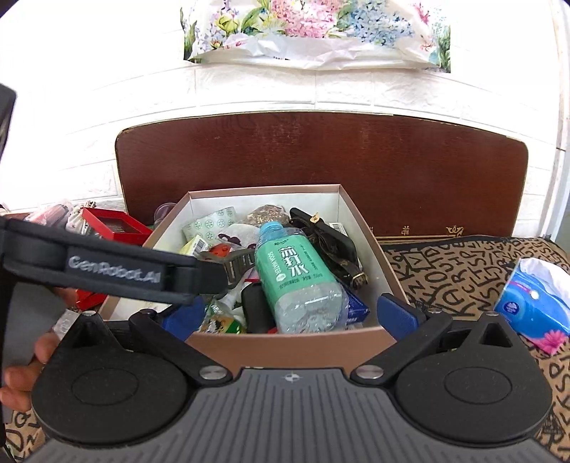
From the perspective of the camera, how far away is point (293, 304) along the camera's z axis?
189mm

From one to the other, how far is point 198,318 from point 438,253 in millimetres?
447

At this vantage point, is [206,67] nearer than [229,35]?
No

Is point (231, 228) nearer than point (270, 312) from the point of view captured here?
No

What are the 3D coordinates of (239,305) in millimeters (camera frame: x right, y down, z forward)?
(-59, 82, 282)

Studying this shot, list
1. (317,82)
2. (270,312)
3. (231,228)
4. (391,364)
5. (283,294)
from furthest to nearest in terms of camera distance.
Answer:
1. (317,82)
2. (231,228)
3. (270,312)
4. (283,294)
5. (391,364)

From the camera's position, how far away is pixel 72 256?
68mm

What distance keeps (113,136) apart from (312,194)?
40.0cm

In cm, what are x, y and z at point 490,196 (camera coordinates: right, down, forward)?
(42.0, -7.5, 44.8)

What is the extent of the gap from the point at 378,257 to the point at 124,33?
22.31 inches

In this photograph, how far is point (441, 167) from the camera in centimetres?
42.8

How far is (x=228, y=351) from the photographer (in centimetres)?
17.6

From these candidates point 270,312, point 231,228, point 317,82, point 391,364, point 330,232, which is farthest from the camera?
point 317,82

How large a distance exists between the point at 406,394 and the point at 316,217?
0.28 m

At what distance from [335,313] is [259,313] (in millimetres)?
84

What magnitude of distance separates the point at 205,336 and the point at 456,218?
0.51m

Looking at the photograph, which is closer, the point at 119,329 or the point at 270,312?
the point at 119,329

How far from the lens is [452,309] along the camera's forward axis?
31.9 cm

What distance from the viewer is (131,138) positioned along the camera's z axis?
0.40 metres

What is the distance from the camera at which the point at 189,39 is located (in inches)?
12.11

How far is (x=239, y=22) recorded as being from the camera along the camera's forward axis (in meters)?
0.30

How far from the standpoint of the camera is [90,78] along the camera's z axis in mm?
347

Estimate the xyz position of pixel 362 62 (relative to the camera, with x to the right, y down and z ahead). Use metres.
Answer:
(0.114, -0.273, 0.360)
